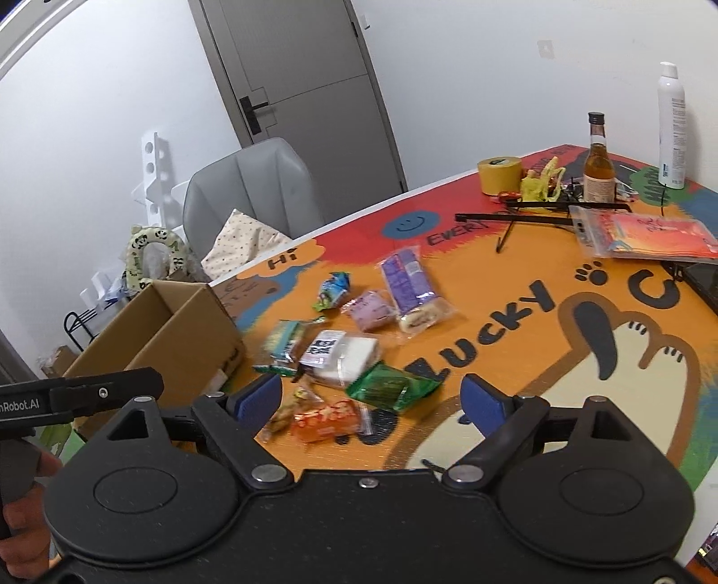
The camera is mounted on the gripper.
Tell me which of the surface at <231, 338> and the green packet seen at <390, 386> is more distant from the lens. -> Probably the surface at <231, 338>.
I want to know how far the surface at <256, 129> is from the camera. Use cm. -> 166.9 centimetres, roughly.
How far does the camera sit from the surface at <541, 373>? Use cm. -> I'd estimate 24.4 centimetres.
